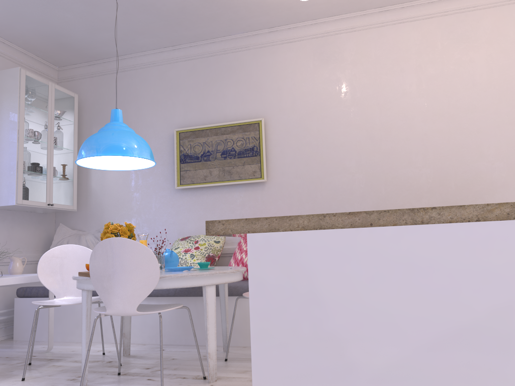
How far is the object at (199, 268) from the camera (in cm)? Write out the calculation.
Endpoints: (192, 268), (214, 268)
Real span ~ 15.1 cm
Span in the image = 214 - 192 = 22 px
Focal length ~ 450 px
Distance = focal length * real span / span in the image = 450 * 15.1 / 22 = 308.9 cm
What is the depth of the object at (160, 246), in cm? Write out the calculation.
Endpoints: (151, 237), (165, 266)
Real span ~ 22.1 cm
Span in the image = sqrt((165 - 151)**2 + (266 - 237)**2) = 32 px
Distance = focal length * real span / span in the image = 450 * 22.1 / 32 = 310.8 cm
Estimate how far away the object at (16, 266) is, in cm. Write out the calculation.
Endpoints: (10, 261), (27, 261)
Real span ~ 14.5 cm
Span in the image = 27 - 10 = 17 px
Distance = focal length * real span / span in the image = 450 * 14.5 / 17 = 383.8 cm
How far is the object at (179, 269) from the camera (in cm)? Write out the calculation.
Endpoints: (164, 268), (193, 267)
Real span ~ 18.9 cm
Span in the image = sqrt((193 - 164)**2 + (268 - 267)**2) = 29 px
Distance = focal length * real span / span in the image = 450 * 18.9 / 29 = 293.3 cm
